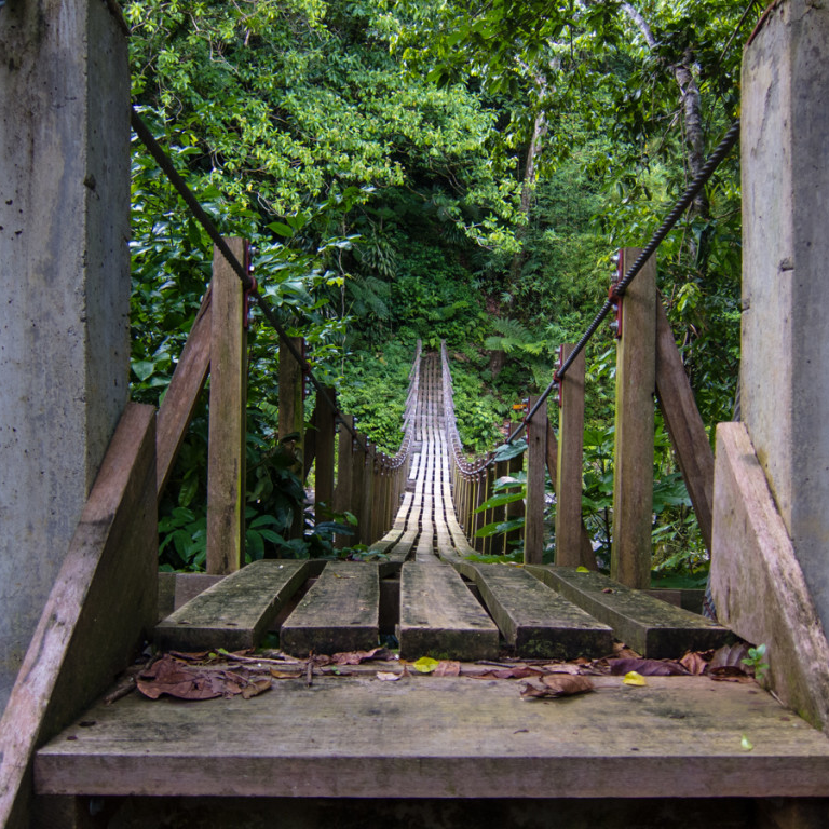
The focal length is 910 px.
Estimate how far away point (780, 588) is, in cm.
120.6
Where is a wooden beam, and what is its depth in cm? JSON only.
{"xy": [633, 430], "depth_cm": 210.5}
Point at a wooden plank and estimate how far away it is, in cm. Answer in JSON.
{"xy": [448, 746], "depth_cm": 106.3}
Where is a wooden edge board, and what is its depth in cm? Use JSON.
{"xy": [633, 612], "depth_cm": 151.5}
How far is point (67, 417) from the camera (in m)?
1.203
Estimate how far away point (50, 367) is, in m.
1.204
